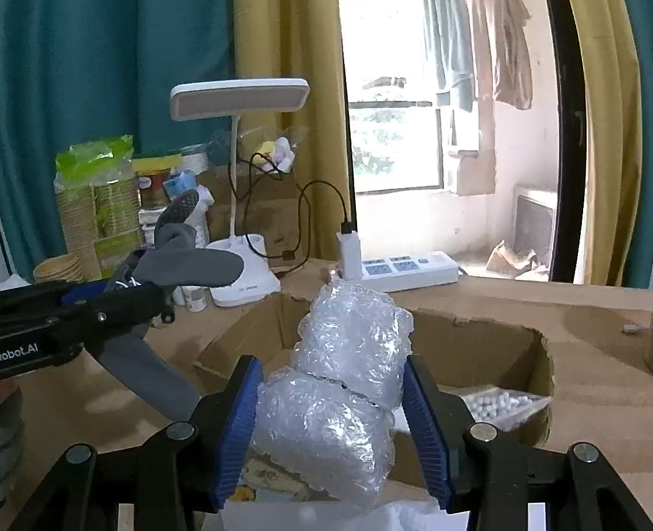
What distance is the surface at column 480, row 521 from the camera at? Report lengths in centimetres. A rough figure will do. Approximately 5 cm.
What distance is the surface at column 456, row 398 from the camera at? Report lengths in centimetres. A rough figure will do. Approximately 9 cm.
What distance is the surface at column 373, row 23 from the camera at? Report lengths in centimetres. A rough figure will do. Approximately 169 cm.
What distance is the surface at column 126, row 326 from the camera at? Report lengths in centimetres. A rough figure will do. Approximately 17 cm.
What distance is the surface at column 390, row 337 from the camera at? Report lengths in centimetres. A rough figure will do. Approximately 12 cm.
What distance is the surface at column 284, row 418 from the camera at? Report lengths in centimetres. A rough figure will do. Approximately 10 cm.
